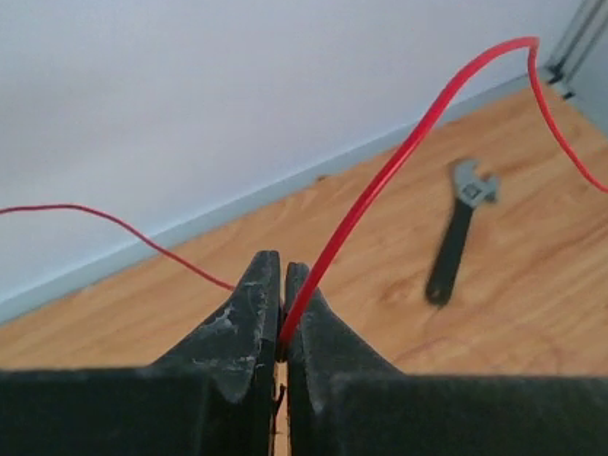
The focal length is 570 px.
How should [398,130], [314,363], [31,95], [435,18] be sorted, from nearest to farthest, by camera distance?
[314,363]
[31,95]
[435,18]
[398,130]

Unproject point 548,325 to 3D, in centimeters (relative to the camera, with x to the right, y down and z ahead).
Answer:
(24.1, 9.6, 57.2)

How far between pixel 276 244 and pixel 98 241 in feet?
0.576

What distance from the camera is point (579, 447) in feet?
0.109

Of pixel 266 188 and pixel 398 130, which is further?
pixel 398 130

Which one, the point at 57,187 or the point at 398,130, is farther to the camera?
the point at 398,130

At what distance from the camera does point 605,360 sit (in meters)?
0.559

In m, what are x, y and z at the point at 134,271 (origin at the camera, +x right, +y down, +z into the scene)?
(-0.166, 0.042, 0.555)

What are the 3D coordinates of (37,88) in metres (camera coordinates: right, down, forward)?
(-0.179, -0.094, 0.370)

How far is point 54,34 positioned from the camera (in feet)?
1.133

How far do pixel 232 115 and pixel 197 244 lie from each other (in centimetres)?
14.4

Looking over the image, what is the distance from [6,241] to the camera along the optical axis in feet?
1.552

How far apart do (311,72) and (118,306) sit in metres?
0.284

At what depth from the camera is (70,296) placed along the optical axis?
535 millimetres

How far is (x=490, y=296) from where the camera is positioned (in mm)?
583

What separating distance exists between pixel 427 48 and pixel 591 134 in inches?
10.44

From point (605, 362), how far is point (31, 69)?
55.8 cm

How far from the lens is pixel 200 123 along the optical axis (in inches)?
19.34

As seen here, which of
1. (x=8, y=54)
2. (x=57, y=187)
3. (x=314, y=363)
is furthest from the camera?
(x=57, y=187)

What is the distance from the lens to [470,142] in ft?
2.259

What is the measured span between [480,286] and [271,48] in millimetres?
317

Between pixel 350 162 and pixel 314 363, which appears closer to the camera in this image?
pixel 314 363

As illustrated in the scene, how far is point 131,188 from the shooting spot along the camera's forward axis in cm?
51.2
